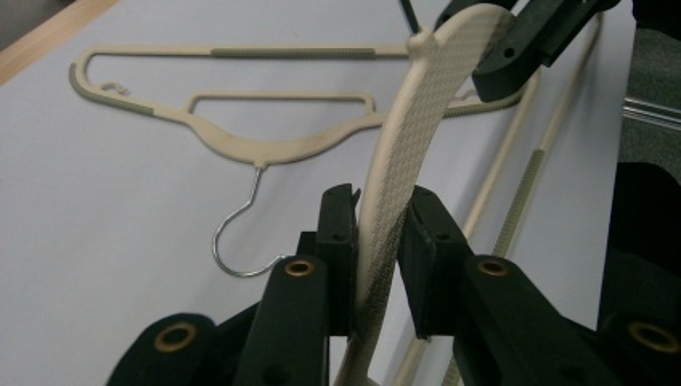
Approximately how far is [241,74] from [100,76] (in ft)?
0.44

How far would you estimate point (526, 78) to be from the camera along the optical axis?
0.382 ft

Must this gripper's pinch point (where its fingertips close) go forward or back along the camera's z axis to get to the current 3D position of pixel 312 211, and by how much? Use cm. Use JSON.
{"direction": "forward", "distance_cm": 11.6}

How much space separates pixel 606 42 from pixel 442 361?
0.967 feet

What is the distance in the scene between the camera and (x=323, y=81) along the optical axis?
0.29 metres

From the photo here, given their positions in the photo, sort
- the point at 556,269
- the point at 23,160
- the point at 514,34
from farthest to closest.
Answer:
the point at 23,160, the point at 556,269, the point at 514,34

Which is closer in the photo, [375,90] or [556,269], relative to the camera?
[556,269]

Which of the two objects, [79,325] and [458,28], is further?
[79,325]

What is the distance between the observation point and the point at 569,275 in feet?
0.64

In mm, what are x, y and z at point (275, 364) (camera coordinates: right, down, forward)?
(-9, 23, 47)

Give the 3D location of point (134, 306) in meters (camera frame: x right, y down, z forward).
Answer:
(-0.122, 0.067, 0.205)

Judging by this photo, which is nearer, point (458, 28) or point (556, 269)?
point (458, 28)

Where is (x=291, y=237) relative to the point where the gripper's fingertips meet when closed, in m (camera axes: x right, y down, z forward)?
(-0.041, 0.020, 0.107)

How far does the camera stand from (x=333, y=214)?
0.281 ft

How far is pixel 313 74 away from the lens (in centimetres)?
29.7

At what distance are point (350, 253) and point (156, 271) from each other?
185 mm

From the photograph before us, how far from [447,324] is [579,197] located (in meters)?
0.19

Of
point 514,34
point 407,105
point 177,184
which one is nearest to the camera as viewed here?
point 407,105

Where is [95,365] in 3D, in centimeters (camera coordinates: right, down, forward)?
(-13.4, 9.4, 18.9)

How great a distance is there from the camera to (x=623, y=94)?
0.855ft

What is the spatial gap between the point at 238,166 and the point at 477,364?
218mm

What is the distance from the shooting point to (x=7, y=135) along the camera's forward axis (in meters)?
0.29

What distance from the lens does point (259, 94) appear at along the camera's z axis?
0.938 ft

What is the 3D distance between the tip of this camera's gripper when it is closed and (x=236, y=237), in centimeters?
13.5

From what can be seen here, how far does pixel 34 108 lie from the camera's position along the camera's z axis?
0.30 m

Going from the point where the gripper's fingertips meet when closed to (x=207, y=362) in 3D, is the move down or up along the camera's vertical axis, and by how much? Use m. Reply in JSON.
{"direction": "down", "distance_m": 0.019}

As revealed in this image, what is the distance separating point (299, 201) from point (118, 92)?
0.667 ft
